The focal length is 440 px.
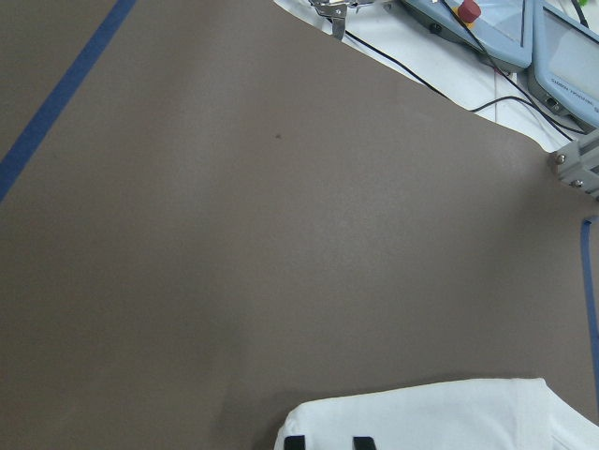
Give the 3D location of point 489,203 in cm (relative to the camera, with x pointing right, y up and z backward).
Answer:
(14.8, 1.9, -34.1)

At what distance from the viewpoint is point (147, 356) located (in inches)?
7.96

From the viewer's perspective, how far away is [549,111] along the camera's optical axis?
0.628m

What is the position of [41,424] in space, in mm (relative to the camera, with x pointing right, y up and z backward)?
(-106, -80, -177)

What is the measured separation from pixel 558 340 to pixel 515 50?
45.5 cm

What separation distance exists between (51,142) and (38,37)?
70 mm

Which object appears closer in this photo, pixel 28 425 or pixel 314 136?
pixel 28 425

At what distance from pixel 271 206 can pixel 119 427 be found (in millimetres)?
138

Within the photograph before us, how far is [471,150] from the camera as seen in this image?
35.8 centimetres

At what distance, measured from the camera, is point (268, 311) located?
0.769 ft

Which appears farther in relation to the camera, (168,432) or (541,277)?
(541,277)

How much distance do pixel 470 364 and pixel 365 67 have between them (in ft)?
0.761

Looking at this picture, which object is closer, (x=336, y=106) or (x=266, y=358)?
(x=266, y=358)

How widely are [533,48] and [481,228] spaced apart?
0.458 m

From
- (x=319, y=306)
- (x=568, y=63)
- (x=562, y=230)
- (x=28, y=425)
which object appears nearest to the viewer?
(x=28, y=425)

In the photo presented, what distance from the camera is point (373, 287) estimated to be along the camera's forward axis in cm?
26.7

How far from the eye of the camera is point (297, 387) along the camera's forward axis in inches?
8.84

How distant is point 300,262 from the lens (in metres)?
0.254

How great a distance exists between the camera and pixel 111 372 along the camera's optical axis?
19.4 centimetres

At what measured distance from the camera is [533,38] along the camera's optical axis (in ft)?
2.122

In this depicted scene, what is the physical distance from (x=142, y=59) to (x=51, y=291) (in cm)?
15.0

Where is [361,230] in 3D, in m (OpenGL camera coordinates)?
(0.040, -0.002, -0.281)

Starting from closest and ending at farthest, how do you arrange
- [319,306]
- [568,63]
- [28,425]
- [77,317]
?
[28,425], [77,317], [319,306], [568,63]
